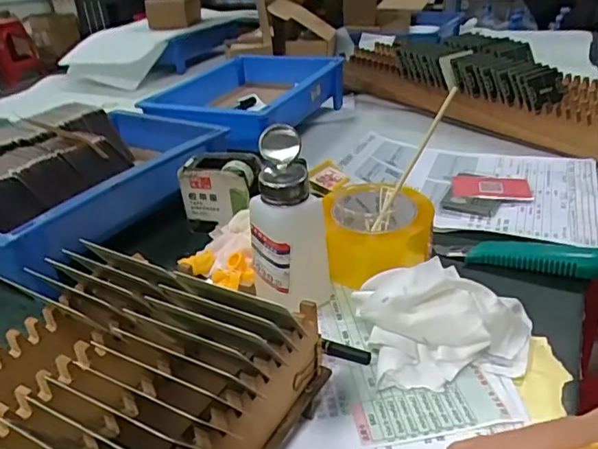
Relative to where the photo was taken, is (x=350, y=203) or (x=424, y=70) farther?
(x=424, y=70)

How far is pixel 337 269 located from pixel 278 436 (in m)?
0.20

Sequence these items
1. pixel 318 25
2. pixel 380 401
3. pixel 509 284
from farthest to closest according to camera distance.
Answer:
pixel 318 25 > pixel 509 284 > pixel 380 401

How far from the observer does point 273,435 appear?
33.6 cm

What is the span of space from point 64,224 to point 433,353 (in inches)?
13.10

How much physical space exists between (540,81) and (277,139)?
1.490 feet

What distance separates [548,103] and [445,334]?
451 millimetres

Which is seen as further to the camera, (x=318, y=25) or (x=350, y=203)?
(x=318, y=25)

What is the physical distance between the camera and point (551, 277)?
481 mm

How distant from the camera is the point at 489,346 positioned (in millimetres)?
405

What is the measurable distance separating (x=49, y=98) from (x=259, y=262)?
2.932ft

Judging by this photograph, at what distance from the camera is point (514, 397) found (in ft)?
1.23

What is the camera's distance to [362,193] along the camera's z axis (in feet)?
1.75

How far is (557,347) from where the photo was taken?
0.42 m

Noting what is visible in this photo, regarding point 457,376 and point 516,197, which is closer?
point 457,376

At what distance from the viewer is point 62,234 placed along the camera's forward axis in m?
0.47

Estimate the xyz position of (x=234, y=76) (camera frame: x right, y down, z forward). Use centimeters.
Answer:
(-11.0, -25.4, 92.5)

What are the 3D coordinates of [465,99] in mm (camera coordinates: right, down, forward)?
(232, -174, 752)

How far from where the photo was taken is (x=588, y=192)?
23.84 inches

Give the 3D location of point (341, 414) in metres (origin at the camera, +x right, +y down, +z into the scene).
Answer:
(0.030, 0.131, 0.373)

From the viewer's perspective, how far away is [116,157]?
57.8 centimetres

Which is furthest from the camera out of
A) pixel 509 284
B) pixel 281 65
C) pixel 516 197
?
pixel 281 65

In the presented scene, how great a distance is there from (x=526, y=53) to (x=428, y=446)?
0.72 metres
